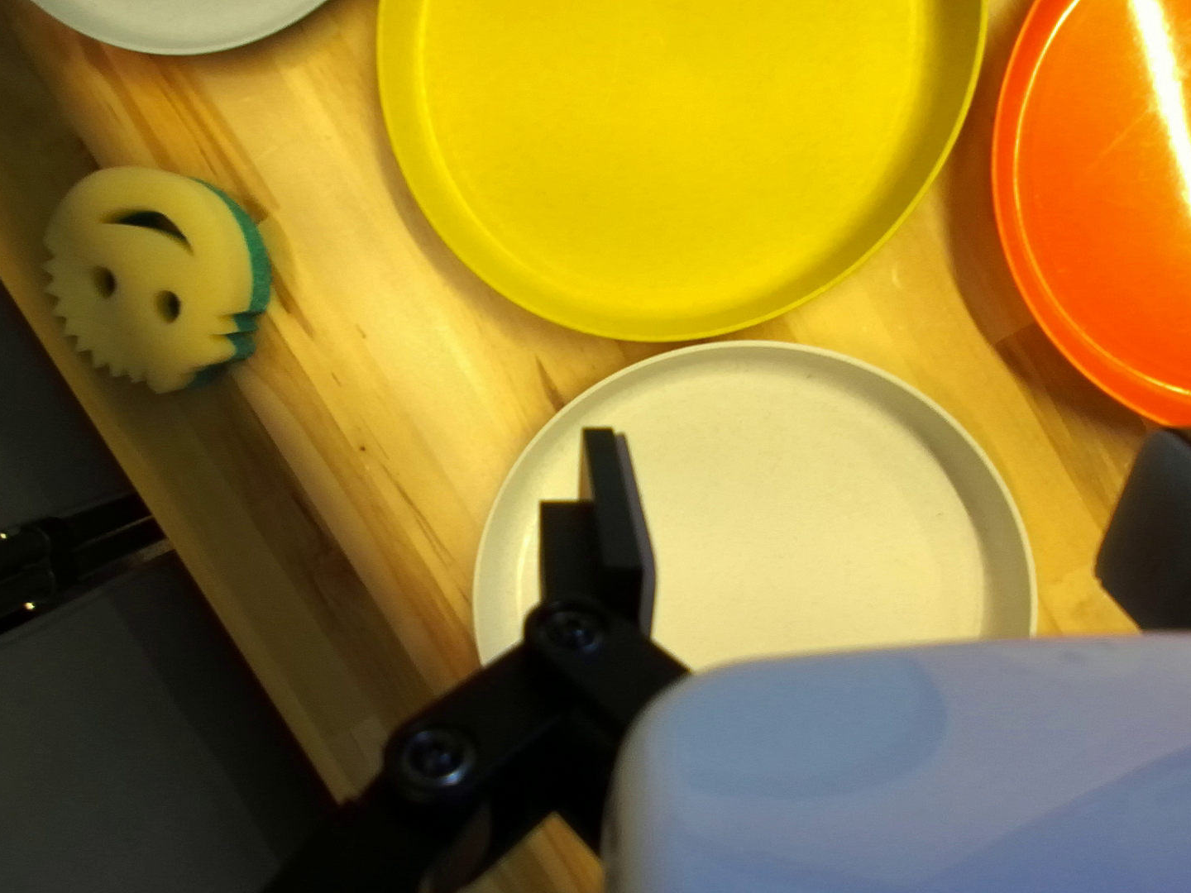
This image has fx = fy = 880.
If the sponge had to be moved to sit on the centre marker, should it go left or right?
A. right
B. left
A
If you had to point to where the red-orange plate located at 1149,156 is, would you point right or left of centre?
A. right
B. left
A
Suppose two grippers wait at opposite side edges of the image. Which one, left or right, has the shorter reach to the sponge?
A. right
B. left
B
